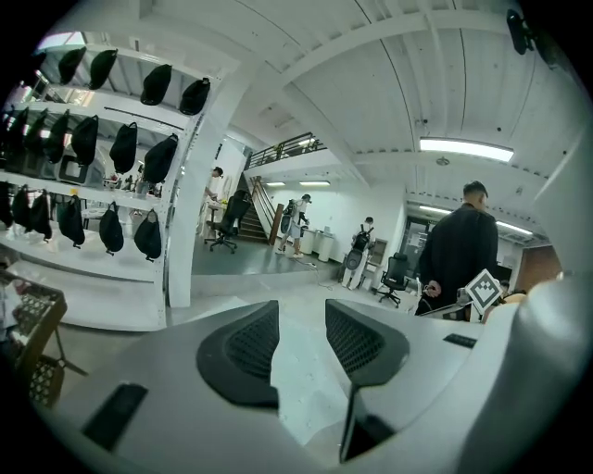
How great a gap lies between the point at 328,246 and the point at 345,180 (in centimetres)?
207.2

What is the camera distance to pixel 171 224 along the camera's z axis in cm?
94.0

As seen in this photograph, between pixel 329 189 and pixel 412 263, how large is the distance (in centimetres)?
419.3

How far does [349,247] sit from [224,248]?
3.000 m

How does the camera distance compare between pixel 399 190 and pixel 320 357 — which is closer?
pixel 320 357

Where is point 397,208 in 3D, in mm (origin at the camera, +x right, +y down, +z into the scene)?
(2393, -632, 2946)

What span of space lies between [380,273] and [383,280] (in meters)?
0.269

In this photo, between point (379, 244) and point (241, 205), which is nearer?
point (241, 205)

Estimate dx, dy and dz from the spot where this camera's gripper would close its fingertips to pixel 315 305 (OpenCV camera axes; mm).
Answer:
(247, 1019, 1886)

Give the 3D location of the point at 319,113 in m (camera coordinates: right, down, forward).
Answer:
(0.306, -1.820, 1.696)

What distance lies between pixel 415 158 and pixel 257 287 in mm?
3256

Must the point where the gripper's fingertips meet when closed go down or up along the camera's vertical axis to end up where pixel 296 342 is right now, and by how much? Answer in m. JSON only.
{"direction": "down", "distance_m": 1.017}

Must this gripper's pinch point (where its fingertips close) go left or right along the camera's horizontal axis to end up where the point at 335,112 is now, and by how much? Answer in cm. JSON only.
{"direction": "right", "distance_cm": 53.3}

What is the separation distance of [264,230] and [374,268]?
3.177 m

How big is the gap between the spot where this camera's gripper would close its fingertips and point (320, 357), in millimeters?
1458

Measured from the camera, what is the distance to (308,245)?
4.106 m

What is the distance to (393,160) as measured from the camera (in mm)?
2038

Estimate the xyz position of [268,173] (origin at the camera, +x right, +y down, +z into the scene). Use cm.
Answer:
(-108.7, -219.6, 471.0)

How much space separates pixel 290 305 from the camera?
1.835 meters

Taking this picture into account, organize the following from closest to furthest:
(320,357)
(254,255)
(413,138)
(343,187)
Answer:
(320,357) < (413,138) < (254,255) < (343,187)

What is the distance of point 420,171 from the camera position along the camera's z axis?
7.181 ft

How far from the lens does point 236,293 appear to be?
1669mm

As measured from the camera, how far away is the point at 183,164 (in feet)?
2.951

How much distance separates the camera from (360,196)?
11.844ft

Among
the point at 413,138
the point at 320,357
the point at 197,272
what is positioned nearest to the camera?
the point at 320,357

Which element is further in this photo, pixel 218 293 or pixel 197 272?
pixel 218 293

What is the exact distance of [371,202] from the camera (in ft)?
11.164
